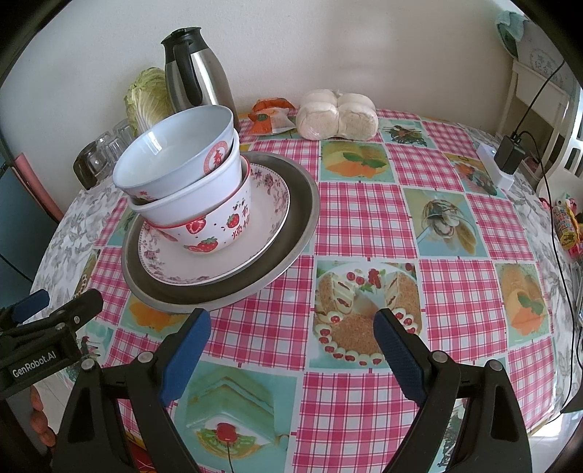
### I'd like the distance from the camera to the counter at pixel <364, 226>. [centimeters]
It's roughly 26.0 centimeters from the lens.

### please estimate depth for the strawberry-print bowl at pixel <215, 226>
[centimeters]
It's about 17.5 centimeters away.

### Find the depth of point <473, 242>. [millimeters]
Point <473, 242> sits about 226 millimeters away.

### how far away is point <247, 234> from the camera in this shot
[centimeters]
Approximately 23.0 centimeters.

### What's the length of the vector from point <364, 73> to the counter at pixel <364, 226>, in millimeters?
Somewhere around 433 millimeters.

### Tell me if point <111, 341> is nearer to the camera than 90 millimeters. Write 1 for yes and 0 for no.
0

